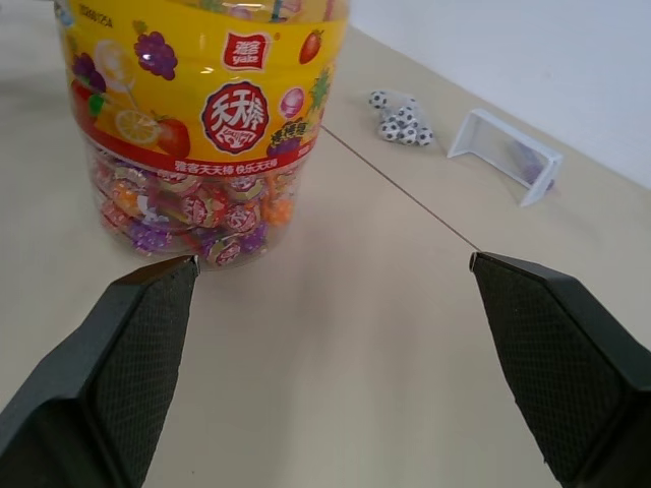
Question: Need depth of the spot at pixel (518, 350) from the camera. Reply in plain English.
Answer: The camera's distance to the spot at pixel (518, 350) comes out to 8.1 cm.

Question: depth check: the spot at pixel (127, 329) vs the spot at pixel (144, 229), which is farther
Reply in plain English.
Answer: Looking at the spot at pixel (127, 329) and the spot at pixel (144, 229), the one further back is the spot at pixel (144, 229).

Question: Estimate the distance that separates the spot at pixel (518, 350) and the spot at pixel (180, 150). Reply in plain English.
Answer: The distance separating the spot at pixel (518, 350) and the spot at pixel (180, 150) is roughly 13.8 cm.

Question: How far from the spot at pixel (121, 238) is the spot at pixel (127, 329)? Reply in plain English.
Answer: In the real scene, the spot at pixel (127, 329) and the spot at pixel (121, 238) are separated by 16.5 cm, point to point.

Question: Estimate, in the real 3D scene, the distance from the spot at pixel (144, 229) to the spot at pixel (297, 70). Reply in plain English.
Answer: Between the spot at pixel (144, 229) and the spot at pixel (297, 70), the distance is 11.0 cm.

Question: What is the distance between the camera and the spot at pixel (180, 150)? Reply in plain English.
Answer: The z-distance from the camera to the spot at pixel (180, 150) is 16.0 cm.

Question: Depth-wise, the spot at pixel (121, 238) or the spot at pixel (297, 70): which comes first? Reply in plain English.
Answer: Out of the spot at pixel (121, 238) and the spot at pixel (297, 70), closest to the camera is the spot at pixel (297, 70).

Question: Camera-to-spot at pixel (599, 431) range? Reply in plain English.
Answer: Seen from the camera, the spot at pixel (599, 431) lies at a depth of 6.1 cm.

